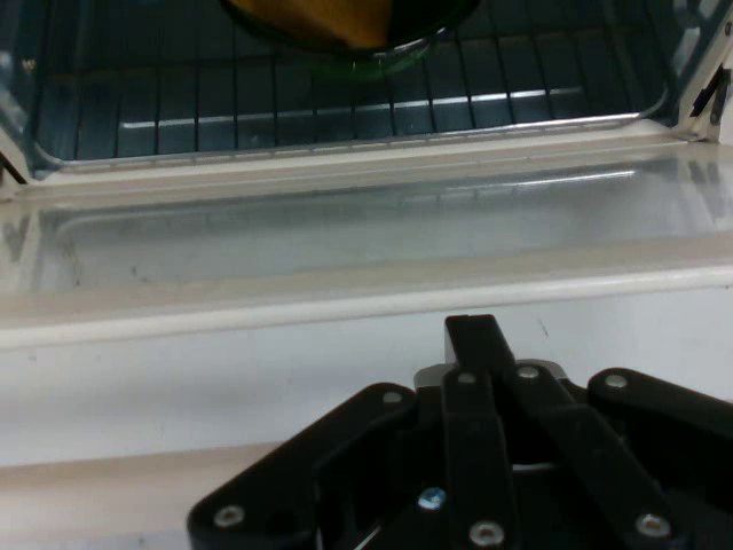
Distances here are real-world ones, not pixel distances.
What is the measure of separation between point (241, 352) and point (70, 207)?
0.138 metres

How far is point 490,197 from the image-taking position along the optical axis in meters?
0.428

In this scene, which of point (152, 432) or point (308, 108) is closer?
point (152, 432)

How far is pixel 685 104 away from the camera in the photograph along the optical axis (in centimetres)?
40.6

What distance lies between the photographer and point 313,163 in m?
0.418

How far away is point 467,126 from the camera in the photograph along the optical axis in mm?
465

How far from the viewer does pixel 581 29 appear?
48.6cm

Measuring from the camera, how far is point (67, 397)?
0.403 meters

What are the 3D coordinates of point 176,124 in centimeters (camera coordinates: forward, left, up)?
(46.7, 12.7, 10.1)

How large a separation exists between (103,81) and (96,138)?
50 mm

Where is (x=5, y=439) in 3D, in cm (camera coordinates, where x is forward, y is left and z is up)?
(39.3, 20.3, -9.3)

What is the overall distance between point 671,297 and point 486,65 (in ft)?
0.650

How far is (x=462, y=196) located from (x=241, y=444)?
0.198m

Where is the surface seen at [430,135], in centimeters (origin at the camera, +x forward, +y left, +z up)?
(42.7, -3.9, 8.5)

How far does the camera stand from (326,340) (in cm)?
41.4

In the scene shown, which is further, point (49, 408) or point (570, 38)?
point (570, 38)

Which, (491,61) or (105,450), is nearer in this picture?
(105,450)

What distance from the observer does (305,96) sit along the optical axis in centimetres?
47.5

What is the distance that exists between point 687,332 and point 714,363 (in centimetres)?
2.2

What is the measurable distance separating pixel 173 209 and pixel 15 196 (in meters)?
0.091

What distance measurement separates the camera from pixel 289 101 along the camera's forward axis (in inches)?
18.68
